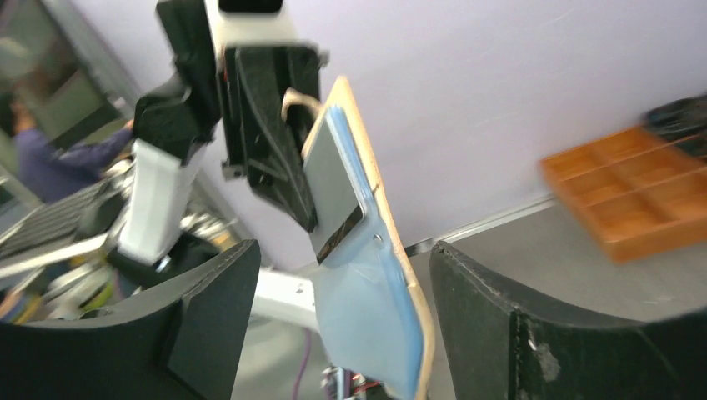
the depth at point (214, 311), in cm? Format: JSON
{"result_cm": 10.2}

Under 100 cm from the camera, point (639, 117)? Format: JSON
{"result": true}

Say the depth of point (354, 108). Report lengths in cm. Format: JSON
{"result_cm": 16.8}

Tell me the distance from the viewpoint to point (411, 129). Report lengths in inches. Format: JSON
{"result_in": 27.3}

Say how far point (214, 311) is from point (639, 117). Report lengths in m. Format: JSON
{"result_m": 0.844}

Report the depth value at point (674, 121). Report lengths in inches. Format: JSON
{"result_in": 24.3}

